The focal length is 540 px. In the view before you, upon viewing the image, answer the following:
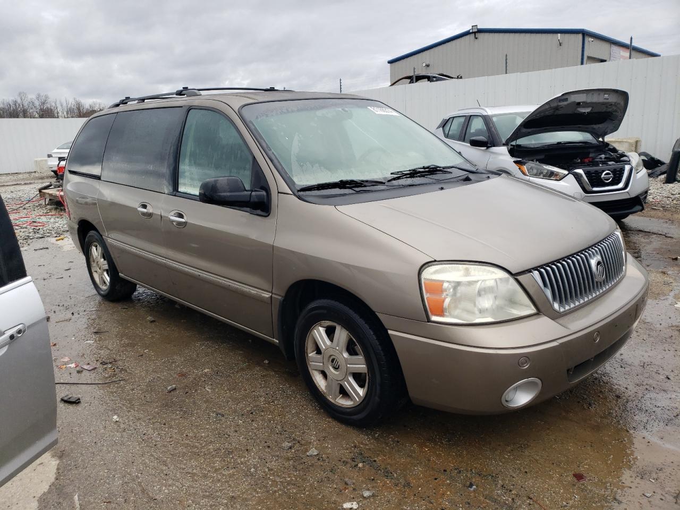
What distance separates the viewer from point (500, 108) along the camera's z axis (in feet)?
29.1

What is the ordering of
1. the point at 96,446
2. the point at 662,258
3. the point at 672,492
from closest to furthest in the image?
1. the point at 672,492
2. the point at 96,446
3. the point at 662,258

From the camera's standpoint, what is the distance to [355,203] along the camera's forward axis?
2936mm

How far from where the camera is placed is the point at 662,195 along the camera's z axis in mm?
10031

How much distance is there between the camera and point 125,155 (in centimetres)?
449

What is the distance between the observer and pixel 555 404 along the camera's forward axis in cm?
316

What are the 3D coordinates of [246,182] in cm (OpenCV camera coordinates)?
(-57, -45, 334)

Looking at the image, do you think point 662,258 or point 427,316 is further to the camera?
point 662,258

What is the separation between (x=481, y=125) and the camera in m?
8.65

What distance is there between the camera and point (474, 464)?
8.73 feet

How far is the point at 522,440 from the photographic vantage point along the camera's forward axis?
112 inches

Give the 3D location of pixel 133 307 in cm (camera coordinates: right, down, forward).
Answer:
(-201, 51, 528)

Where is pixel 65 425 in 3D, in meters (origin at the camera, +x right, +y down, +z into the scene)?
(-1.63, 1.01, 3.21)

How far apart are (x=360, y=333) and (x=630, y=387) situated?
5.99 feet

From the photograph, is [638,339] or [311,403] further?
[638,339]

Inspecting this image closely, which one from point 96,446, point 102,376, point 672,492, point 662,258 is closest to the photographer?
point 672,492

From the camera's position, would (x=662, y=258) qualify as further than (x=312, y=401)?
Yes

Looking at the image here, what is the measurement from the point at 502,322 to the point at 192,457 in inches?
67.8

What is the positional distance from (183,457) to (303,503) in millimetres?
762

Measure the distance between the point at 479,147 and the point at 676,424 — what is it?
199 inches

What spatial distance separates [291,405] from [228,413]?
381 mm

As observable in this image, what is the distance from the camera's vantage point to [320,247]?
2834 mm

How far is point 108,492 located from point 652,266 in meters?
5.57
